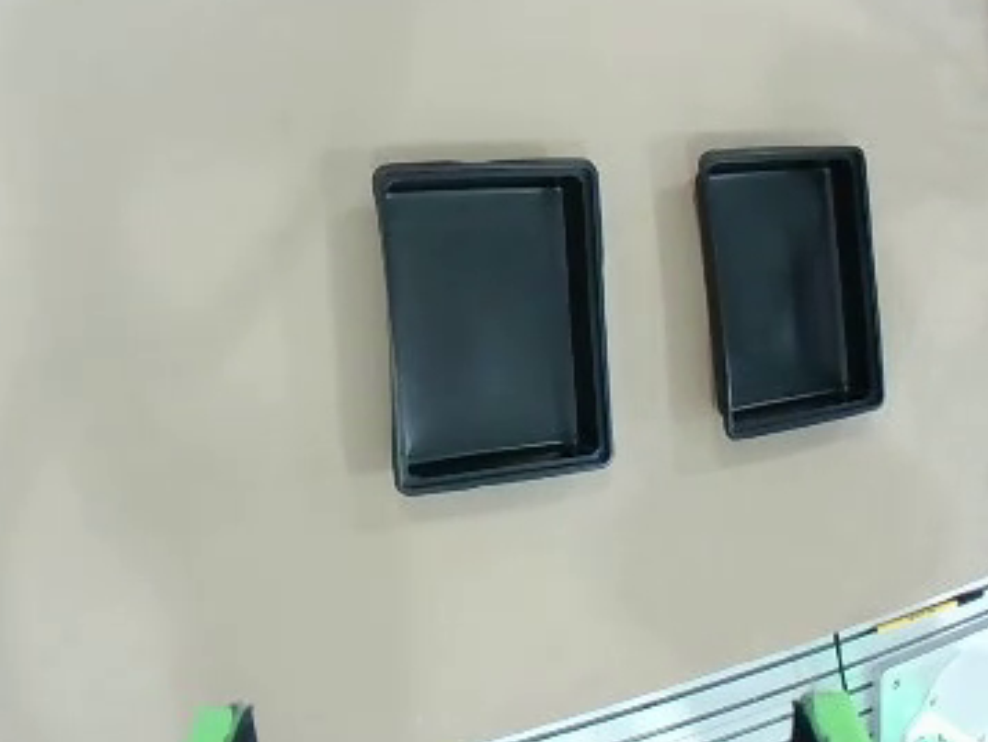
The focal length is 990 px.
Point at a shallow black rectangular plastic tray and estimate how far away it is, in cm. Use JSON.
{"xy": [489, 244], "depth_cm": 60.1}
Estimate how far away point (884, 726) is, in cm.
93.9
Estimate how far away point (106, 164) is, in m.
0.515
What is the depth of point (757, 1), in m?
0.646
